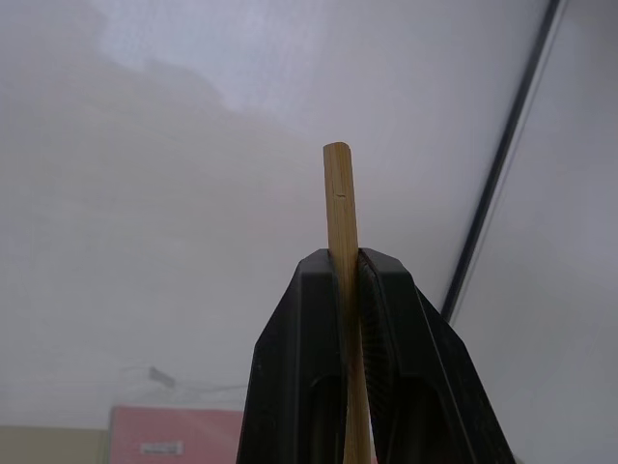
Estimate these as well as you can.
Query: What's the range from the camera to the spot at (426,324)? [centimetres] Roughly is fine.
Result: 7 cm
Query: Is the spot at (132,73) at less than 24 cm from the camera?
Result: no
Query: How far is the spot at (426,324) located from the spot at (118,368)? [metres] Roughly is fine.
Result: 0.58 m
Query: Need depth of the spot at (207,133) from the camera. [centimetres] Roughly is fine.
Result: 52 cm
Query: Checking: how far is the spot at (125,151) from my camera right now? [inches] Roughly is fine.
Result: 19 in
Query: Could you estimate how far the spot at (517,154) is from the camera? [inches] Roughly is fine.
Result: 30 in
